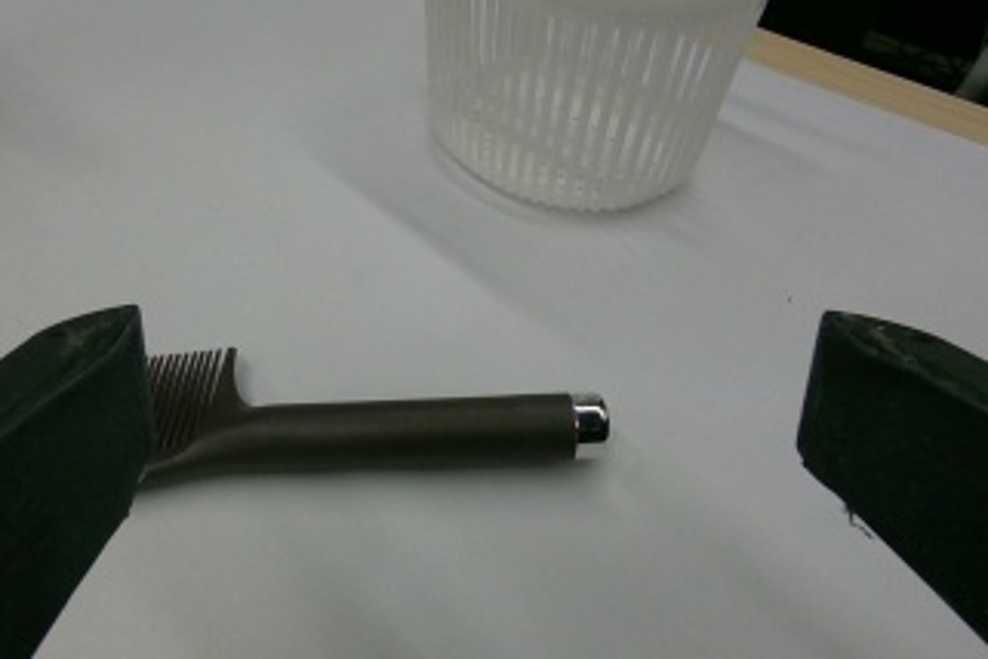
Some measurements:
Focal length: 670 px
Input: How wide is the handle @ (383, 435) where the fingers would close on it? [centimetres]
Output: about 1.8 cm
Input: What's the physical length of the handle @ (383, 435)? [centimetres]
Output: about 11.5 cm
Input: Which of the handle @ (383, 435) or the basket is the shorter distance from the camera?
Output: the handle
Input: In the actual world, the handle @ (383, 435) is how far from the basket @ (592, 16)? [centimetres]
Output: about 14.6 cm
